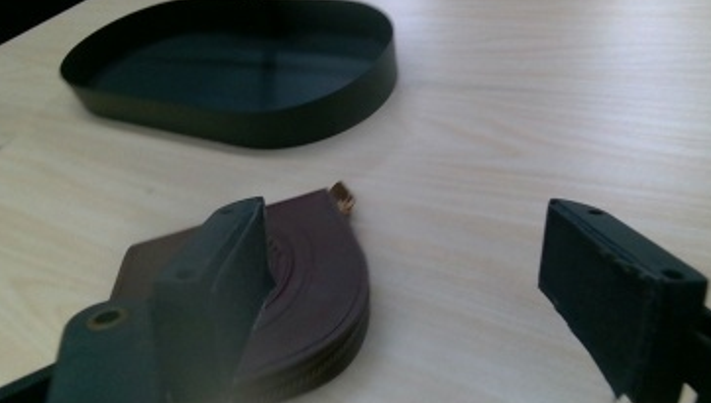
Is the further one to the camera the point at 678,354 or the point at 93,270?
the point at 93,270

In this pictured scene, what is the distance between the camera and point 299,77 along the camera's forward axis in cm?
32.8

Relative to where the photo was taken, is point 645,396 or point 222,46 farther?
point 222,46

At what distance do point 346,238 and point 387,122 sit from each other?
11.5cm

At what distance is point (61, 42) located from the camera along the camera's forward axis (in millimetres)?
485

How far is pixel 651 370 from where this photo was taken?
6.8 centimetres

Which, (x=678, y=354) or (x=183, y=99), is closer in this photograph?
(x=678, y=354)

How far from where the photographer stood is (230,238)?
0.08 metres

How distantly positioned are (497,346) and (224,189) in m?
0.17

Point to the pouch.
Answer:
[315, 266]

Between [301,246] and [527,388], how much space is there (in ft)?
0.34

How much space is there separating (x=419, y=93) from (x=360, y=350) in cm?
18.1

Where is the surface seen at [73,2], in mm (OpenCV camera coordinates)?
(-419, -295, 639)

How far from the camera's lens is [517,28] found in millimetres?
325

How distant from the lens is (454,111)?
0.27m

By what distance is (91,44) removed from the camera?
39.5cm

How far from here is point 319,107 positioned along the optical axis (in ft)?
0.84

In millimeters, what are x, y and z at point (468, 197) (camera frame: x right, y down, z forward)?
(58, -2, 219)
